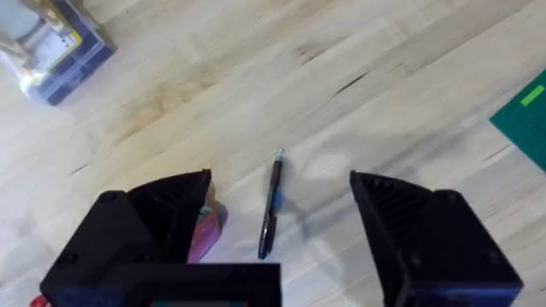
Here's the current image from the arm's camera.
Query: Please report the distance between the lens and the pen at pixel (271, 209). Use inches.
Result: 16.0 inches.
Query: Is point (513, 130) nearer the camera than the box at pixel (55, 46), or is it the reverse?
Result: Point (513, 130).
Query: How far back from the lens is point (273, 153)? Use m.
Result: 0.421 metres.
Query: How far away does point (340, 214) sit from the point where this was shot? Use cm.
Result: 40.0 centimetres.
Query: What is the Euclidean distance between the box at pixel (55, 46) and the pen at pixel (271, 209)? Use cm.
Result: 38.5 centimetres.
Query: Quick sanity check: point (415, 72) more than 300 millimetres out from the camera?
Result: Yes.
